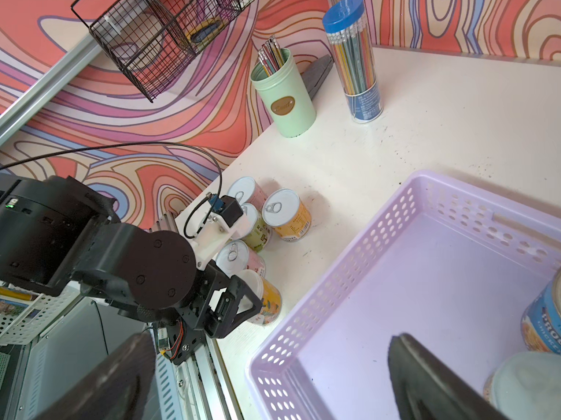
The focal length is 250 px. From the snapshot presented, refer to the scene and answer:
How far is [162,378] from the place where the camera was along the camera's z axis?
44.9cm

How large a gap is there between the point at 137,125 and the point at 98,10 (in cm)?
21.3

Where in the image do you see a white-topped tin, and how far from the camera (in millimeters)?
(560,388), 187 millimeters

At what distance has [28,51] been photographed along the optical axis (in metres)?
0.442

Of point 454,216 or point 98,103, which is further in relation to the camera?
point 98,103

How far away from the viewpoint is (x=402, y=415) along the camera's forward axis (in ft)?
0.290

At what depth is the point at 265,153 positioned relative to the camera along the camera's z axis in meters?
0.660

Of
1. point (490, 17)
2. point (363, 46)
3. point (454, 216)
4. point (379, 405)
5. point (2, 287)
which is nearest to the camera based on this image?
point (379, 405)

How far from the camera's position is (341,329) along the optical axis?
355 mm

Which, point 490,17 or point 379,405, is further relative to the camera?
point 490,17

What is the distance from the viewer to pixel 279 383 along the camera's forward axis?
0.336 metres

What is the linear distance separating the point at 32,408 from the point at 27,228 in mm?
692

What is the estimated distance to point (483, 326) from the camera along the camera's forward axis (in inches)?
11.40

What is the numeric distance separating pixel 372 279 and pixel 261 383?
0.202 metres

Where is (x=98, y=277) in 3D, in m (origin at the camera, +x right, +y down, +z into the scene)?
(-0.139, 0.048, 0.184)

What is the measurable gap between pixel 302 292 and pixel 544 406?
0.275 m

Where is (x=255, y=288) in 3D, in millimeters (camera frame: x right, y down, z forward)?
(-36, 104, 350)

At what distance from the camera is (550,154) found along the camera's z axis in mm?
350
